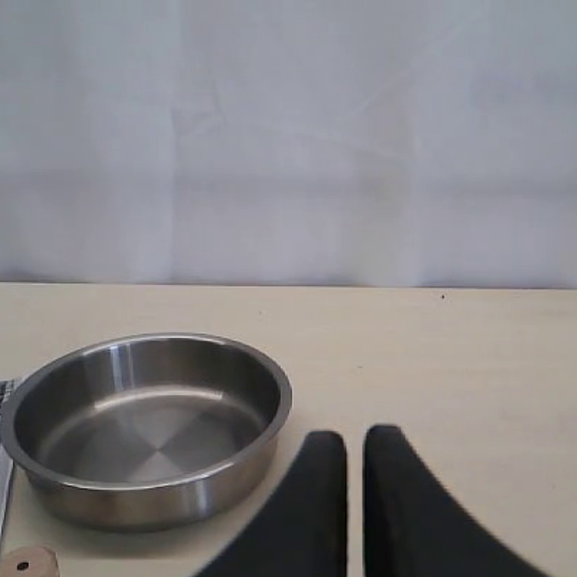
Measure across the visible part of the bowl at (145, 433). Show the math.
True size ≈ 16.4 cm
Edges: (0, 432), (278, 432)
Size in pixels = 278 − 0 = 278 px
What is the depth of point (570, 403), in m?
0.550
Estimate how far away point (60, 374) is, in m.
0.495
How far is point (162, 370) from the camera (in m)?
0.542
